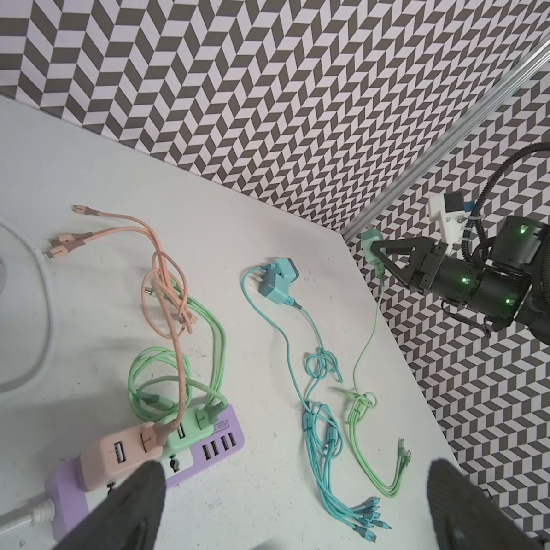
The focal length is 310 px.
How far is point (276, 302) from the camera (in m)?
0.547
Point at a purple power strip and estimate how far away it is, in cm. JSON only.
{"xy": [76, 502], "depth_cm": 21.5}
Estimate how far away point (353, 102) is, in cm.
61.9
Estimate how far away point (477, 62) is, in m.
0.652
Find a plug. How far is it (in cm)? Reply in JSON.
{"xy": [125, 449], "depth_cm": 20.9}
